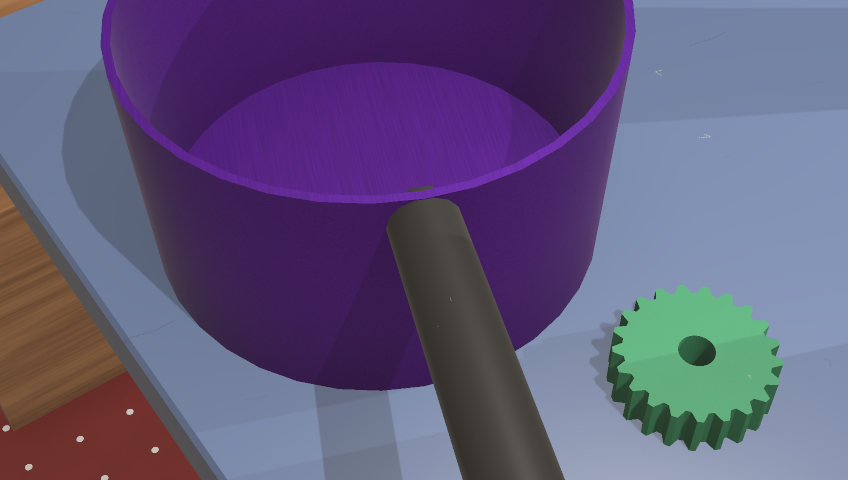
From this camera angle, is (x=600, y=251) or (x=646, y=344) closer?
(x=646, y=344)

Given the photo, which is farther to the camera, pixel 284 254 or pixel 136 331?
pixel 136 331

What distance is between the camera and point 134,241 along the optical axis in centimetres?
46.2

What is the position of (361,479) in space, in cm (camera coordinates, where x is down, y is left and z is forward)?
(7.6, 2.0, 39.6)

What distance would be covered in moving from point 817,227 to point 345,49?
0.20 meters

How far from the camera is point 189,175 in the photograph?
36.0cm

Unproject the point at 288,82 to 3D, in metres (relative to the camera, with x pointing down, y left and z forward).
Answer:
(-0.065, 0.056, 0.513)

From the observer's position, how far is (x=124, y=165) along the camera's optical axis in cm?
48.7

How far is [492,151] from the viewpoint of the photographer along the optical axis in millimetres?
486

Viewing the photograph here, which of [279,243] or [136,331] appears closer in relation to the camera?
[279,243]

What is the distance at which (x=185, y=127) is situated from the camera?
0.48m

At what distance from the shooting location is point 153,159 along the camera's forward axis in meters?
0.37

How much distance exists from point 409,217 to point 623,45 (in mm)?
103

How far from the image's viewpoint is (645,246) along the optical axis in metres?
0.46

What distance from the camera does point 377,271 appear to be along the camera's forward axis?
36.8 cm

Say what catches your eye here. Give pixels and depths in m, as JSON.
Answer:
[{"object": "gear", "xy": [704, 389], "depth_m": 0.397}]

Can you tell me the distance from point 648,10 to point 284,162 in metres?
0.18
